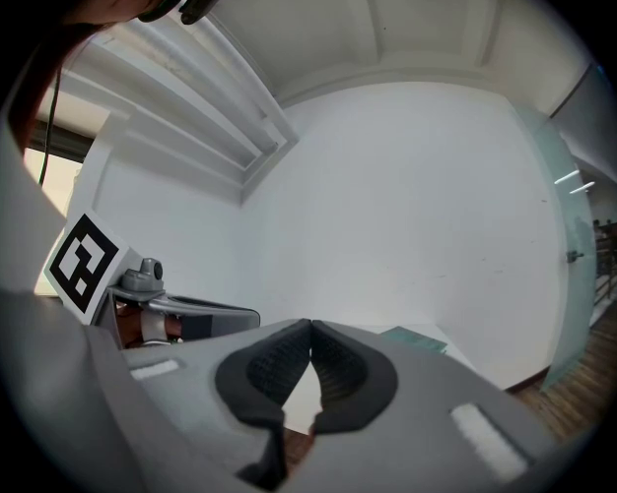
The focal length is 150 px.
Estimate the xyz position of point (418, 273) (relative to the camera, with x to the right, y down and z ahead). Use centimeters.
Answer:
(56.3, 13.8, 65.5)

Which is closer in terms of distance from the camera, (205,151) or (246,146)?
(205,151)

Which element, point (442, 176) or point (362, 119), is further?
point (362, 119)

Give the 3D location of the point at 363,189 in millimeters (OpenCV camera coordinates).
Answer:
(318, -333, 803)

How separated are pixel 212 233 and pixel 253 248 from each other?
31.7 cm

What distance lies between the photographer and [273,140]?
105.1cm

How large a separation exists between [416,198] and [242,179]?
133.2 cm

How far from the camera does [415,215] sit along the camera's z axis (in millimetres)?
681

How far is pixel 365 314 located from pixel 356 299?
9.5cm

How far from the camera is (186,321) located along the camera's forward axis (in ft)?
0.264

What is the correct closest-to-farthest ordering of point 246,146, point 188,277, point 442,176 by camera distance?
point 442,176, point 188,277, point 246,146

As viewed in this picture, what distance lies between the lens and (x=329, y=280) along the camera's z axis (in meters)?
0.831

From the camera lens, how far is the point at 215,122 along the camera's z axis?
75.4 centimetres

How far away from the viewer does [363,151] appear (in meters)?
0.819

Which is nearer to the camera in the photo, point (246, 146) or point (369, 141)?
point (369, 141)

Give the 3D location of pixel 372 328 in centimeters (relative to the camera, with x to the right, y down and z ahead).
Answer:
(33.0, 42.8, 68.4)

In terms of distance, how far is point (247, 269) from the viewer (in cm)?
107.6

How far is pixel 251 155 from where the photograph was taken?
1.159 metres

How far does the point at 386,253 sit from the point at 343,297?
1.105 ft

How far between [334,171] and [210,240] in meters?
0.958

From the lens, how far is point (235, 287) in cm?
107.1

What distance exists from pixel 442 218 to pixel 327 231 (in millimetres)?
645

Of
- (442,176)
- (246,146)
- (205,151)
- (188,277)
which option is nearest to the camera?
(442,176)
